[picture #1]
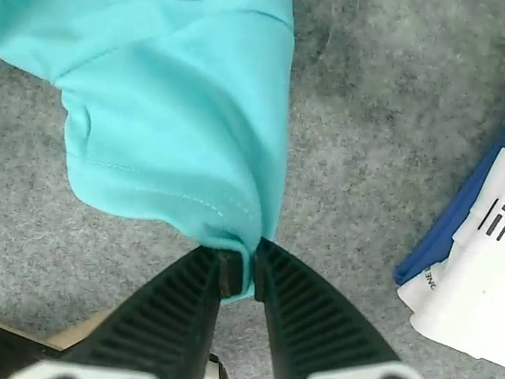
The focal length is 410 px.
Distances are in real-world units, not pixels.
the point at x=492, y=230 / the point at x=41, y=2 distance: 22.9 cm.
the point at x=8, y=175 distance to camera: 23.7 cm.
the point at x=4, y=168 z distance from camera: 23.5 cm.
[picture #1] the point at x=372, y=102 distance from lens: 21.8 cm.
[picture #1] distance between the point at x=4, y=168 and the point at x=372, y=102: 20.7 cm.
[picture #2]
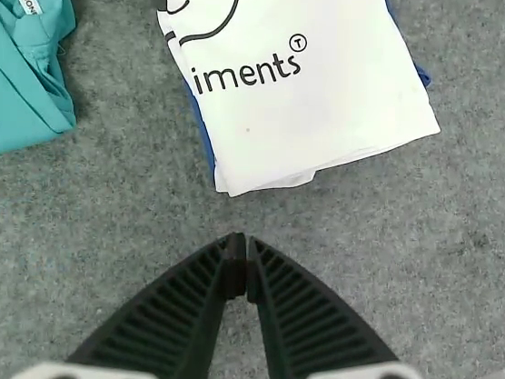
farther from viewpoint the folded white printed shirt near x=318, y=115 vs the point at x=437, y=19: The point at x=437, y=19.
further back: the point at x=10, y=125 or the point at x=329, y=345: The point at x=10, y=125.
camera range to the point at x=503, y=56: 32.1 cm.
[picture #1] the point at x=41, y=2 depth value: 16.5 cm.
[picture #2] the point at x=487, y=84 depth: 31.9 cm.
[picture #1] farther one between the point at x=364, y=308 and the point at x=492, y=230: The point at x=364, y=308.
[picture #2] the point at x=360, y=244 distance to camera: 30.2 cm.
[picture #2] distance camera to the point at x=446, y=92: 31.4 cm.
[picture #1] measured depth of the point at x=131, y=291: 26.0 cm.
